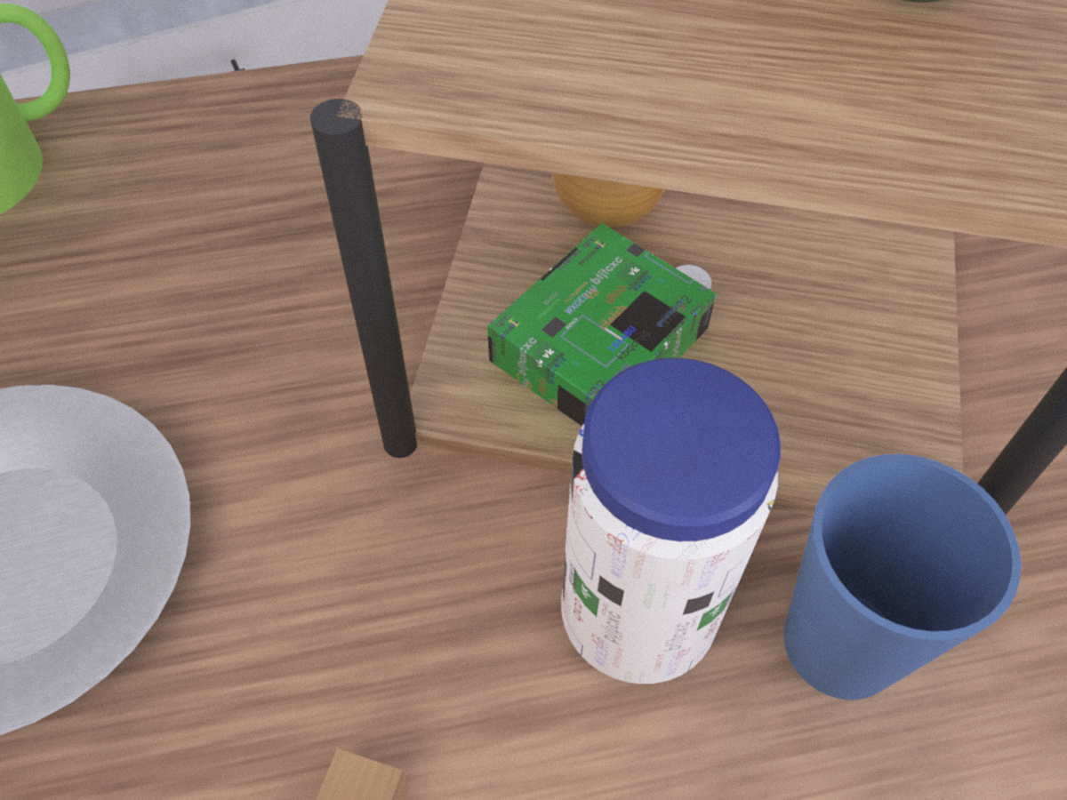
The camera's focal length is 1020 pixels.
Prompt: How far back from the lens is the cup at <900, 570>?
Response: approximately 0.423 m

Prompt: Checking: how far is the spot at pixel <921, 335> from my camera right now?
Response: approximately 0.522 m

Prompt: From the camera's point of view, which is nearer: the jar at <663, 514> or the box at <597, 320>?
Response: the jar

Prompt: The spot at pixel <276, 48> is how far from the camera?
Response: approximately 1.513 m

